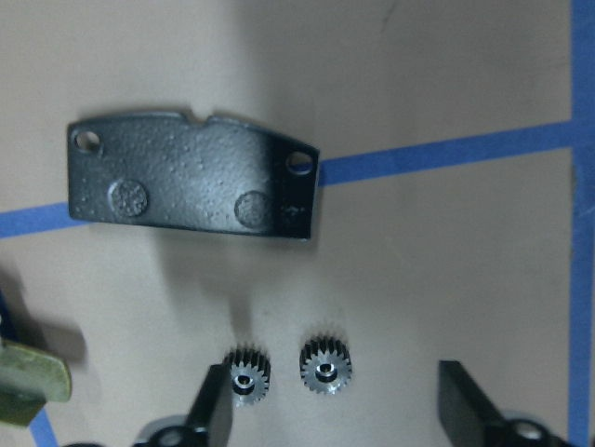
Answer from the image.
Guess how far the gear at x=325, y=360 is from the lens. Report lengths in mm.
184 mm.
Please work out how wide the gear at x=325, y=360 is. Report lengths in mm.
22 mm.
